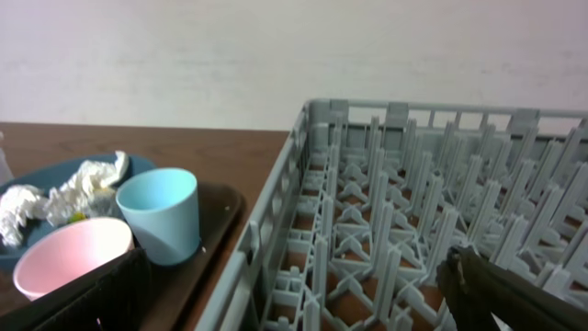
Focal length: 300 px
What's the forward offset of the grey lattice plastic rack seen at (327, 222) from the fingertips along the tool axis in centimetres? Roughly is fine. Answer in a sentence. -> For the fingertips to be even with the grey lattice plastic rack seen at (327, 222), the arm must advance 17cm.
Hey, is the hand aimed at the grey lattice plastic rack seen at (327, 222) to within about 4.8cm? -> nope
